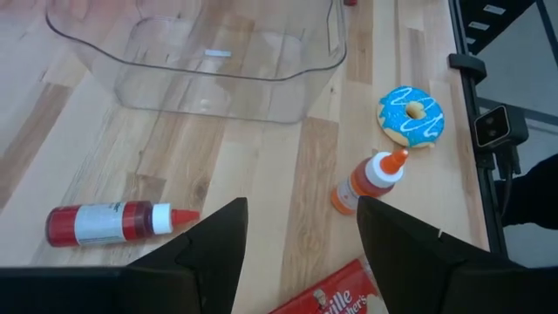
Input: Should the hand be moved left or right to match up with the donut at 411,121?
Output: right
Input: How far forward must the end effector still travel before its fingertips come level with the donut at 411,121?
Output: approx. 23.9 cm
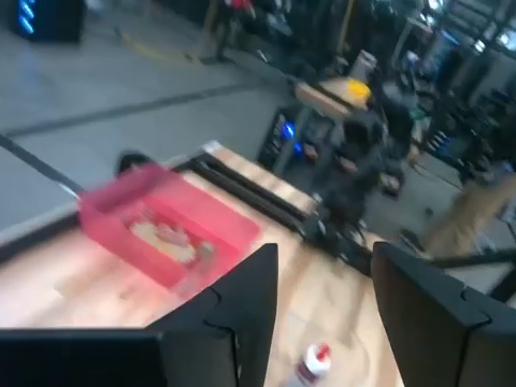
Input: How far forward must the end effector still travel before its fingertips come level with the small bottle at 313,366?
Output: approx. 23.2 cm
